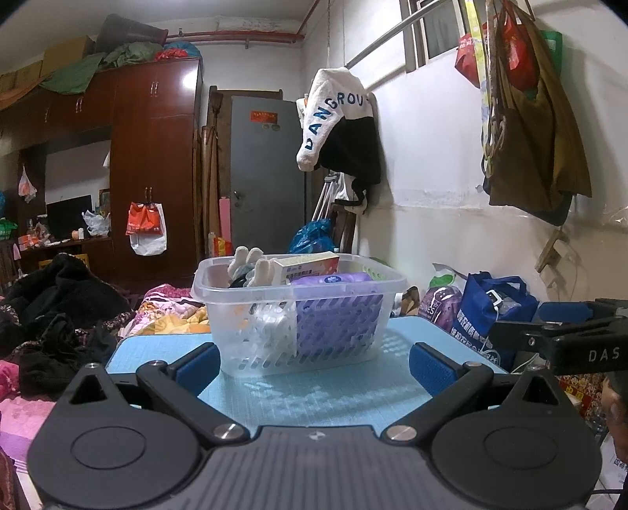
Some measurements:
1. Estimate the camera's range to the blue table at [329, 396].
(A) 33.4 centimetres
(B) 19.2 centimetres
(A)
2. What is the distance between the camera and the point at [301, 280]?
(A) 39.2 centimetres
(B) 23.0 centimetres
(A)
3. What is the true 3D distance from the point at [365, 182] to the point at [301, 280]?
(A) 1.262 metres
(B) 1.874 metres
(A)
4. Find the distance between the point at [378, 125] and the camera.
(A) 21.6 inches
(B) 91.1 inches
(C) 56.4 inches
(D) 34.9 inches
(C)
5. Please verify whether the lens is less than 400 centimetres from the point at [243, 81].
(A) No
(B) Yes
(B)
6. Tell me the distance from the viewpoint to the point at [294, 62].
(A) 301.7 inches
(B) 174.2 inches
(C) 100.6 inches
(C)
